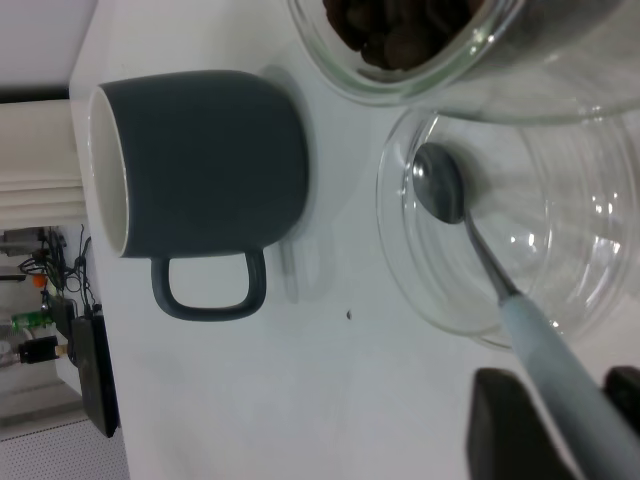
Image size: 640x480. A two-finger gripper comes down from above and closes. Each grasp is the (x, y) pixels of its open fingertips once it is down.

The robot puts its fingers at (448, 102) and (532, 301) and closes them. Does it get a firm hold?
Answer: No

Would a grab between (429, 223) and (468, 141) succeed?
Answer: Yes

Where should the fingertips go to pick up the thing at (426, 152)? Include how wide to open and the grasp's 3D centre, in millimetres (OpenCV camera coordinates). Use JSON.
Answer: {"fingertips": [[423, 228], [471, 129]], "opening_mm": 43, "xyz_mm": [46, -22, 212]}

